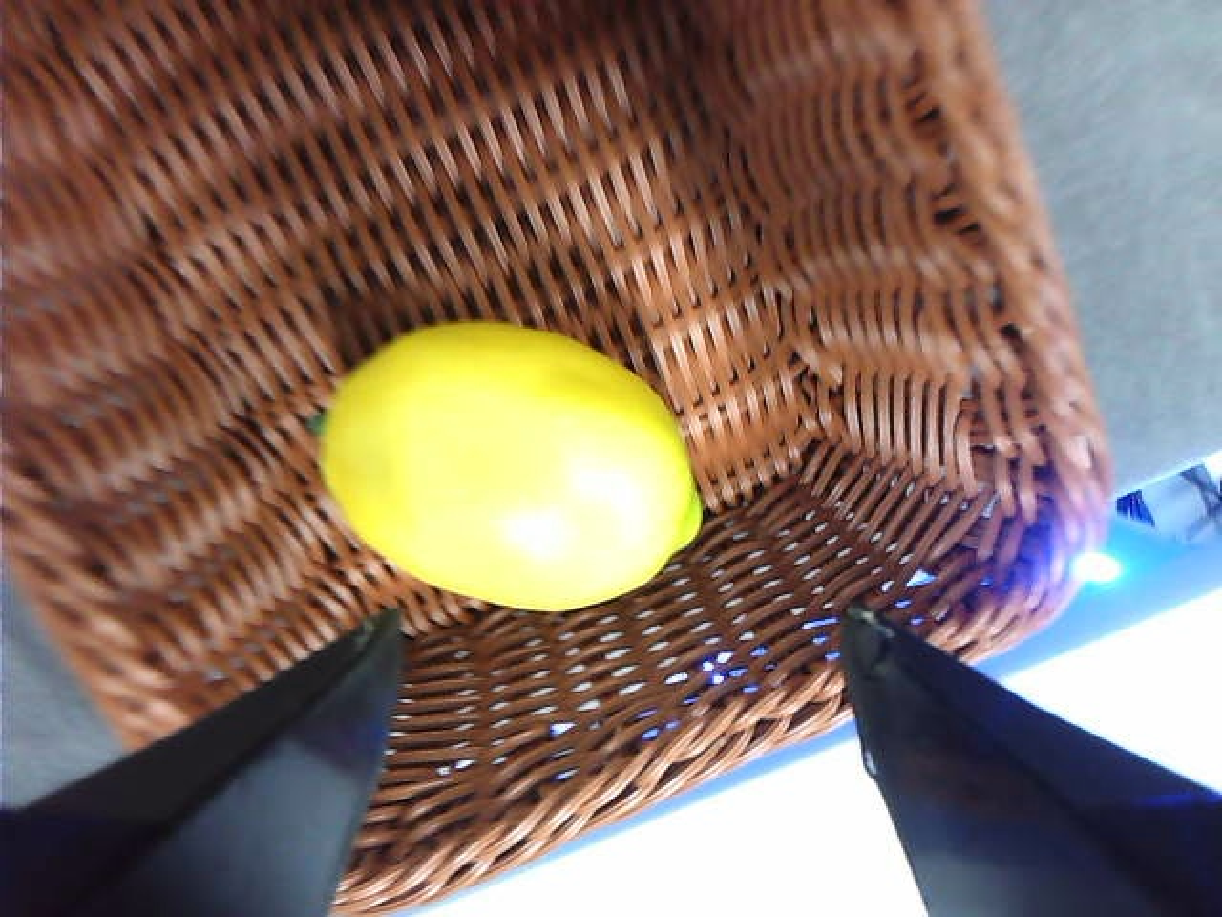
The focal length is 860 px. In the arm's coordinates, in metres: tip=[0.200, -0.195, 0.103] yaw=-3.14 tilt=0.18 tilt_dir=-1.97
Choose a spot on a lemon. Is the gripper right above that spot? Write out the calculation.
Lemon: pixel (506, 465)
Where the gripper would land: (611, 558)
Gap right in the image ≈ -0.019 m
Gap up in the image ≈ 0.019 m
Image right, in the arm's axes = (cos(yaw), sin(yaw)) = (cos(-3.14), sin(-3.14)) = (-1.000, -0.002)
Image up, in the arm's axes = (-sin(yaw), cos(yaw)) = (0.002, -1.000)
Move = gap right × image right + gap up × image up = -0.019 × (-1.000, -0.002) + 0.019 × (0.002, -1.000) = (0.019, -0.019) m
Target = tip + move = (0.200, -0.195) + (0.019, -0.019) = (0.219, -0.214) m
Distance to move = √(0.019² + (-0.019)²) = 0.027 m
Lined up (within 0.02 m)? 0.027 ≥ 0.02, so no
